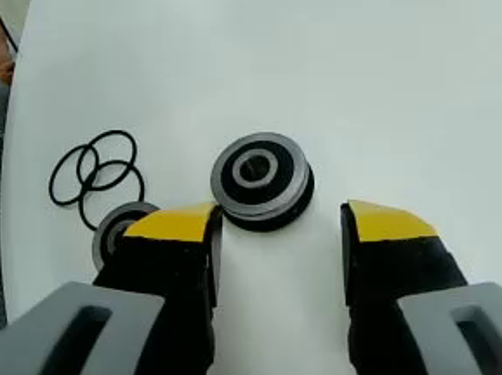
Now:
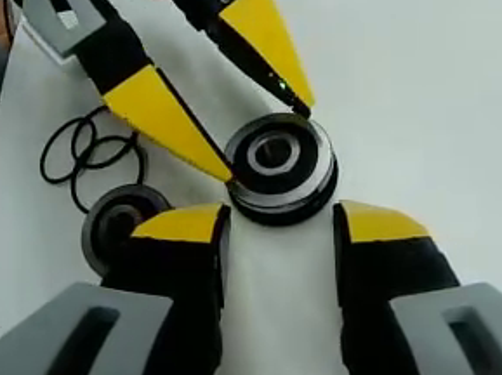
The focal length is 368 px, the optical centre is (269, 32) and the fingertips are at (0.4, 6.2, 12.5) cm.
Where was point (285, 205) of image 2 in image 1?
[267, 213]
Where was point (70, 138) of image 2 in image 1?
[75, 163]
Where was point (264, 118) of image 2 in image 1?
[247, 138]
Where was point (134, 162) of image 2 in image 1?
[135, 182]
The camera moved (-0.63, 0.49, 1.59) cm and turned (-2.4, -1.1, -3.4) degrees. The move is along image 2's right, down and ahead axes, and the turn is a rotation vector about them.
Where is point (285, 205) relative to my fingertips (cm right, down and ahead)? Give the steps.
Match in image 1: (267, 213)
Lens distortion: too large to triangulate
Depth by eye ~ 11.4 cm
Right of the camera ~ 0.6 cm
Down from the camera ~ 5.9 cm
Offset = (right, down, depth) - fingertips = (0.6, 5.9, 11.4) - (0.4, 6.2, 12.5) = (0.2, -0.3, -1.1) cm
Would the fingertips close on that exact spot? yes
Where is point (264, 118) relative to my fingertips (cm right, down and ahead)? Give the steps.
Match in image 1: (247, 138)
Lens distortion: too large to triangulate
Depth by eye ~ 13.8 cm
Right of the camera = (x - centre x) * depth / focal length = (264 - 269) * 13.8 / 368 = -0.2 cm
Down from the camera = (y - centre y) * depth / focal length = (118 - 32) * 13.8 / 368 = 3.2 cm
Offset = (right, down, depth) - fingertips = (-0.2, 3.2, 13.8) - (0.4, 6.2, 12.5) = (-0.6, -3.0, 1.3) cm
Would the fingertips close on that exact spot? no
